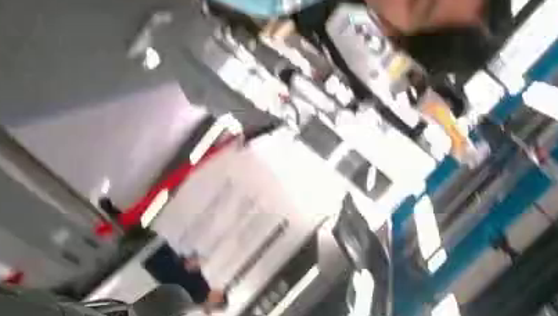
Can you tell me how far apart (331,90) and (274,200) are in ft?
18.246

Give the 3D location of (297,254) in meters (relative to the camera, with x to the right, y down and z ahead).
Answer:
(0.229, 1.283, 7.950)

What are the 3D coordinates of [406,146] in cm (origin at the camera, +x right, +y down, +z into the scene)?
(154.1, -13.8, 737.2)

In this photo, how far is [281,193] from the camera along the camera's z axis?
786.9 centimetres

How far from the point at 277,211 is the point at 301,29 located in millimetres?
5716

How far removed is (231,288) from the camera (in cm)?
814.9

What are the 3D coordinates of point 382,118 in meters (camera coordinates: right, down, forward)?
(1.256, -0.477, 7.384)

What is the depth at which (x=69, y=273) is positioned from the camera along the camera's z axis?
136.9 cm

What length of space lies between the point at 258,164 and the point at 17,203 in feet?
20.988

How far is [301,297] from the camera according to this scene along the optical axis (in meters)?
8.018

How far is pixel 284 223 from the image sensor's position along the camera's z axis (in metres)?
7.915

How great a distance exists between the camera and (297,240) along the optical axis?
7922mm

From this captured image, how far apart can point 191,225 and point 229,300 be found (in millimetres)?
1163

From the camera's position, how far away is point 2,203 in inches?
56.95

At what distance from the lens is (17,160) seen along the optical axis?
2.048m

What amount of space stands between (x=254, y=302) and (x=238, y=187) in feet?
5.295

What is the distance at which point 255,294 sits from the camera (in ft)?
26.648
